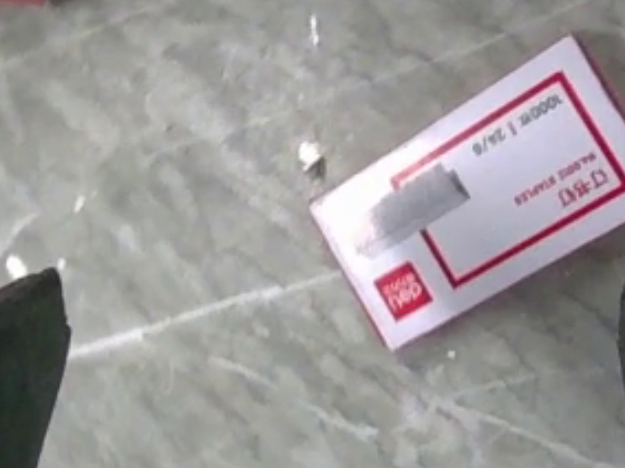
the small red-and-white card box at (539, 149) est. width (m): 0.036
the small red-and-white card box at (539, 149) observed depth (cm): 19.1
